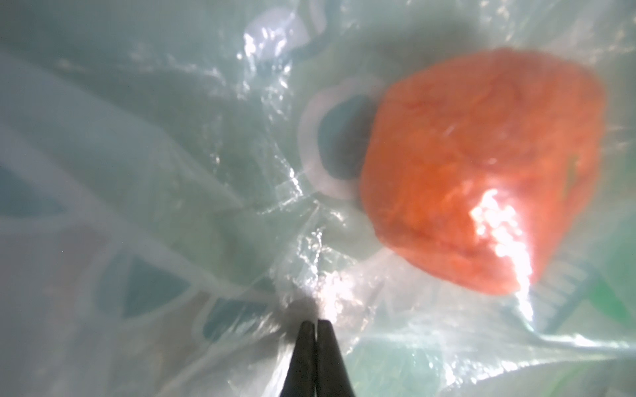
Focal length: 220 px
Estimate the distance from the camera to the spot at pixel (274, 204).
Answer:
Roughly 7.4 cm.
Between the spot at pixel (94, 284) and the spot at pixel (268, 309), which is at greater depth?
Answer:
The spot at pixel (268, 309), it's more distant.
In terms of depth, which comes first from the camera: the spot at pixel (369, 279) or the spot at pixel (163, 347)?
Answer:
The spot at pixel (163, 347), it seems.
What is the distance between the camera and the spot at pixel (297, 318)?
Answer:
Estimated at 9.4 cm.
